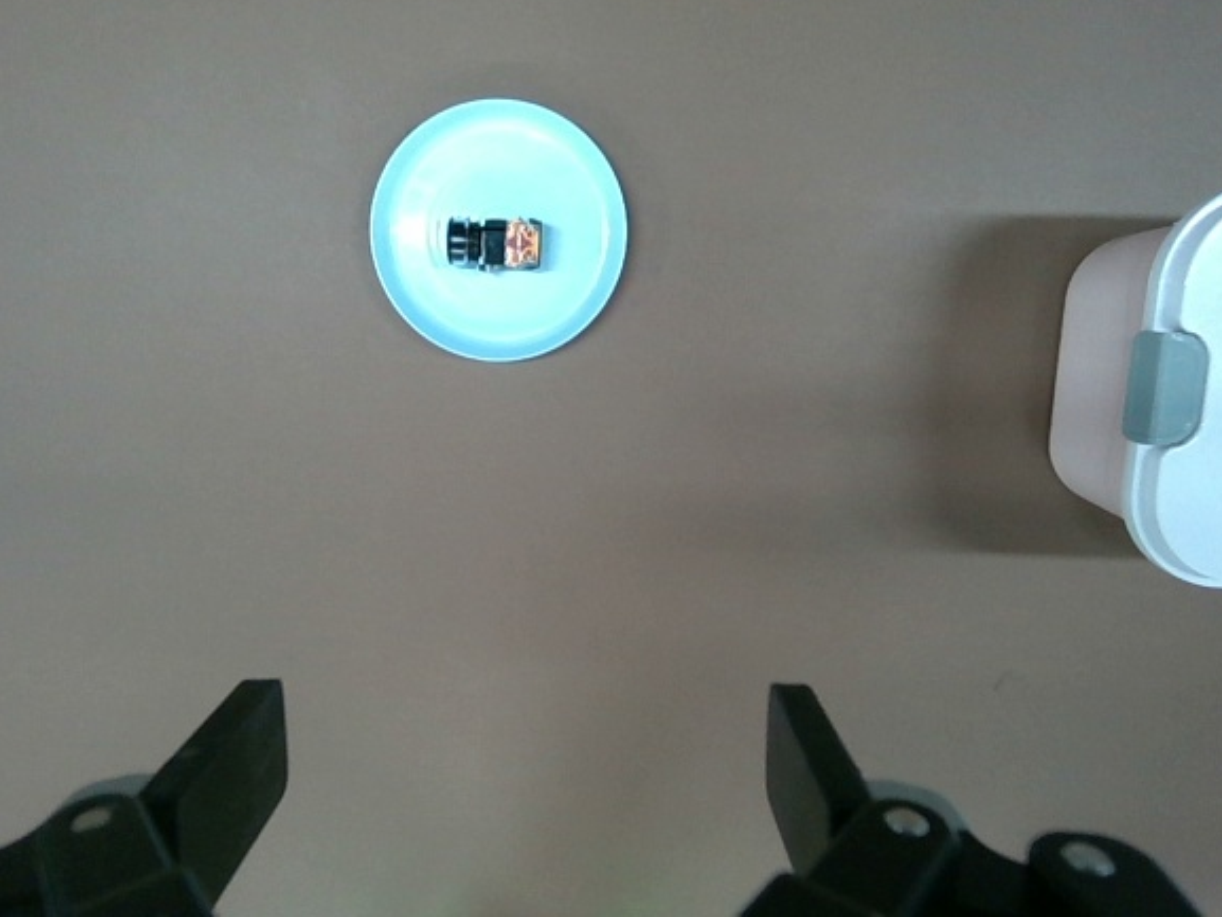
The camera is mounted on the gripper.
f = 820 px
Is the light blue plate seen at [494, 155] more than 10cm in width? Answer yes or no. yes
Could you estimate how far the light blue plate seen at [494, 155] is from the camera? Round it. 59cm
